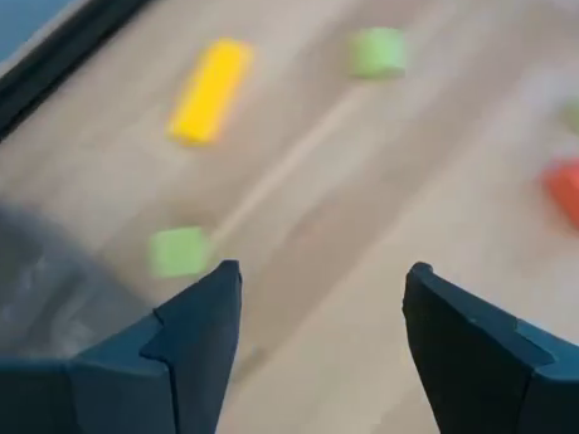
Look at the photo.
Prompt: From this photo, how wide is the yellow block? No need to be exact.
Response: 0.03 m.

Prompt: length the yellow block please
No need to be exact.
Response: 0.08 m.

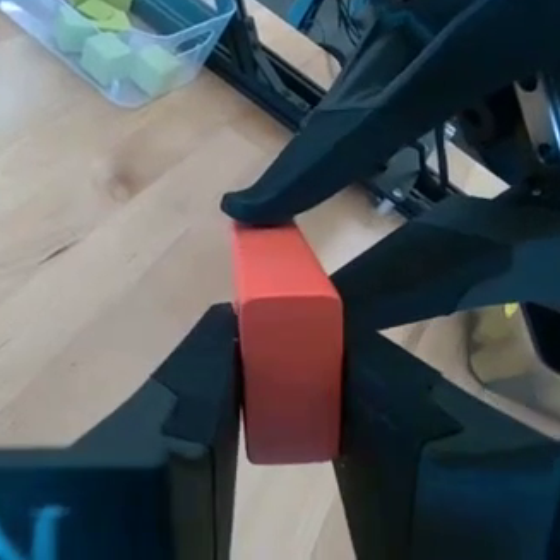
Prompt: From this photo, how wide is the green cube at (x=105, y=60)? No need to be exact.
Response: 0.04 m.

